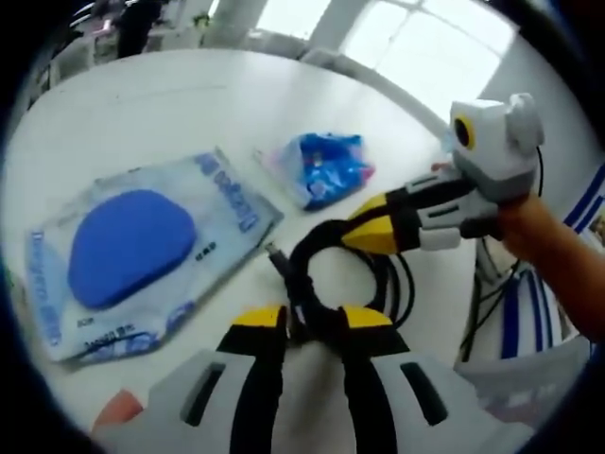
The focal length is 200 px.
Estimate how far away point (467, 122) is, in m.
0.09
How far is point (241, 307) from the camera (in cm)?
11.3
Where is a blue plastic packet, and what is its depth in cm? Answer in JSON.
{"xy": [326, 169], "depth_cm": 21.2}
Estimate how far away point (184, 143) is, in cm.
17.4
